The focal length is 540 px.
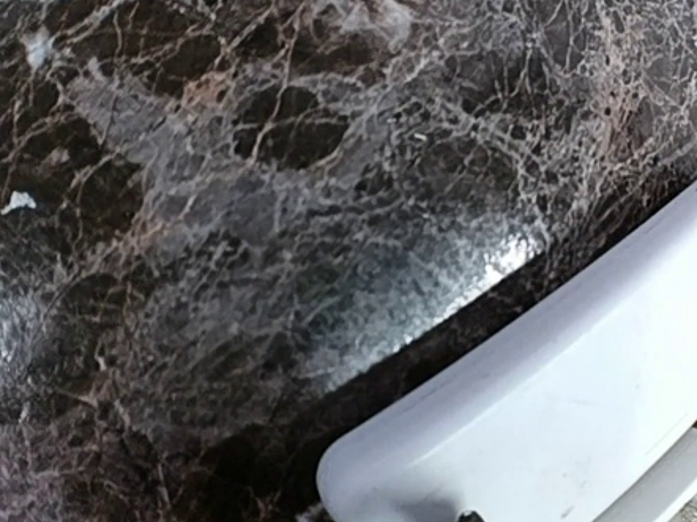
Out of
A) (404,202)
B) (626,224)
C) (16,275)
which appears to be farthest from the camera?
(626,224)

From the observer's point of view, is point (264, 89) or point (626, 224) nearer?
point (264, 89)

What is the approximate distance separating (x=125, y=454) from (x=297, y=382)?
0.035 metres

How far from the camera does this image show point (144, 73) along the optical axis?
82 millimetres

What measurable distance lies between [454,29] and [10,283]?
0.309ft

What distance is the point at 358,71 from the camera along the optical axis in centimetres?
9.4

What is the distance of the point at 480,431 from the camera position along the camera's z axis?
91mm

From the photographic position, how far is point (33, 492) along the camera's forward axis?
0.083m

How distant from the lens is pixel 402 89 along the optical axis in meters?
0.097

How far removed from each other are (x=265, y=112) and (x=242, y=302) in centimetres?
3.3

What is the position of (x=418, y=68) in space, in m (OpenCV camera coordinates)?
(0.013, -0.036, 0.097)

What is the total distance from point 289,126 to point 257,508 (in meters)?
0.072

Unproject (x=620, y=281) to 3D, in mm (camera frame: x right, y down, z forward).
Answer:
(56, 4, 101)

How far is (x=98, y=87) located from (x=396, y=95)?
5.3 cm

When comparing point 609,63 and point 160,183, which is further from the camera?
point 609,63

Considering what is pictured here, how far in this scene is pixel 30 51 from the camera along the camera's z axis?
7.5 cm

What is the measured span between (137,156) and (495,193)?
0.069m

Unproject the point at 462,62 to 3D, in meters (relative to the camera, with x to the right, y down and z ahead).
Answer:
(0.022, -0.039, 0.100)

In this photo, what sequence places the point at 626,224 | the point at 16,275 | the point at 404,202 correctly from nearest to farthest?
1. the point at 16,275
2. the point at 404,202
3. the point at 626,224

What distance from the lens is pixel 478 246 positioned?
107mm

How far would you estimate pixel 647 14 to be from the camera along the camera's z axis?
0.381 feet

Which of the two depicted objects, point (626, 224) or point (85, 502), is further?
point (626, 224)

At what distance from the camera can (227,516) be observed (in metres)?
0.096
